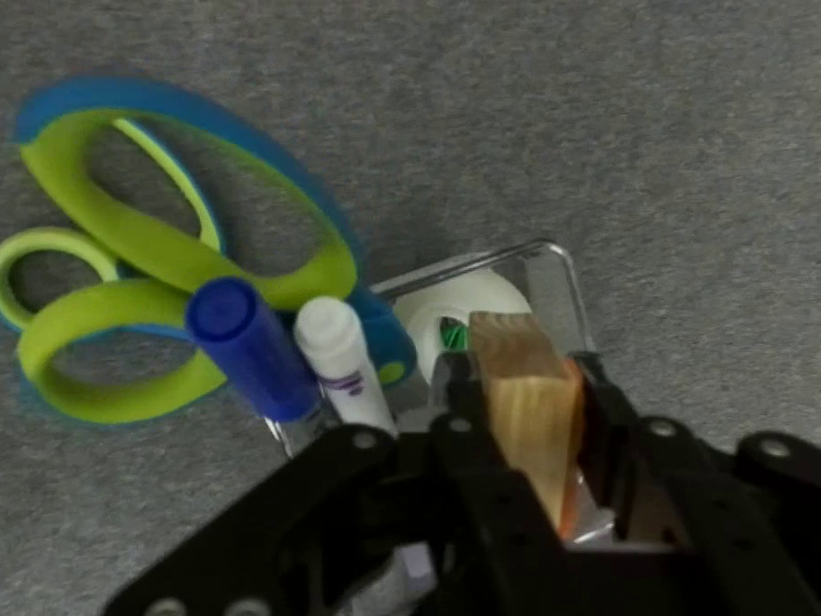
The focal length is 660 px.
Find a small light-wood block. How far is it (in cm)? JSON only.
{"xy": [530, 381], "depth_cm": 14.5}
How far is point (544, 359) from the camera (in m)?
0.156
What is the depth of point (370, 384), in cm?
16.9
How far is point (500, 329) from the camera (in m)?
0.177
